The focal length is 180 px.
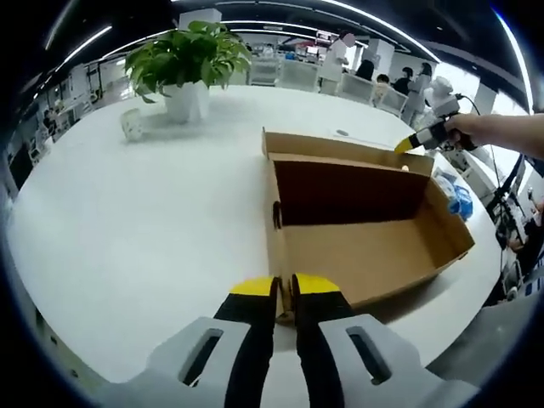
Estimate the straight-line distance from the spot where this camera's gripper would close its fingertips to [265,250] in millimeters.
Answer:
96

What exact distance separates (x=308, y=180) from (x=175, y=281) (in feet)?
0.659

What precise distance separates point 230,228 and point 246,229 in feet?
0.072

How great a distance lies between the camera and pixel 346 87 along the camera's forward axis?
1.859m

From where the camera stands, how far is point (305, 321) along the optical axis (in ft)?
0.205

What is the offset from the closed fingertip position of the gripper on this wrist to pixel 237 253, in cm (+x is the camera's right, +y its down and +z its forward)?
(-4.9, 1.8, 8.4)

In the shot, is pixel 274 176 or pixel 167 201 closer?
pixel 274 176

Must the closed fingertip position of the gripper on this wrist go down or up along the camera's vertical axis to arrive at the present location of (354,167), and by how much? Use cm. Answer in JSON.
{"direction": "up", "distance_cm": 8.7}

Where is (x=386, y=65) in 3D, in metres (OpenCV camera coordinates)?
(3.373, -4.190, 3.768)

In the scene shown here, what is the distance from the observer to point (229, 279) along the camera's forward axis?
18.4 cm

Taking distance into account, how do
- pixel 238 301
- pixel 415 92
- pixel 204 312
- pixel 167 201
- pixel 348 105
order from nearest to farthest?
pixel 238 301, pixel 204 312, pixel 167 201, pixel 348 105, pixel 415 92

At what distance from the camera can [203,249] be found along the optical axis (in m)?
0.204

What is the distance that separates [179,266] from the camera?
182mm

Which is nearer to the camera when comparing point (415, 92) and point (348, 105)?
point (348, 105)

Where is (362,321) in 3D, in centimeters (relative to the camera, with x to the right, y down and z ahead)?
(3.4, 5.1, 5.5)

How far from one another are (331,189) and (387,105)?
2.914 metres

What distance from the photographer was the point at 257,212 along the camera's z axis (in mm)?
256

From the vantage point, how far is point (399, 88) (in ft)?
7.166

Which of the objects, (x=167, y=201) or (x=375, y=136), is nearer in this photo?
(x=167, y=201)

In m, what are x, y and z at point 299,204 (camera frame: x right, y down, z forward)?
(0.027, 0.009, 0.239)

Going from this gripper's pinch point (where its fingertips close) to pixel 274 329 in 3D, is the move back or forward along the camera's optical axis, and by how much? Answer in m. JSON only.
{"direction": "forward", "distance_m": 0.026}

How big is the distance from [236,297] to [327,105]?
2.756 feet

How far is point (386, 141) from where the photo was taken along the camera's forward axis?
1.782ft

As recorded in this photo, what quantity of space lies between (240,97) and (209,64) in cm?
39.2

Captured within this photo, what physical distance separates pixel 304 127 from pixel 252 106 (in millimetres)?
229

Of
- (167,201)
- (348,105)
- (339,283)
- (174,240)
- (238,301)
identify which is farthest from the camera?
(348,105)

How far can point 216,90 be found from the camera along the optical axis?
2.473 feet
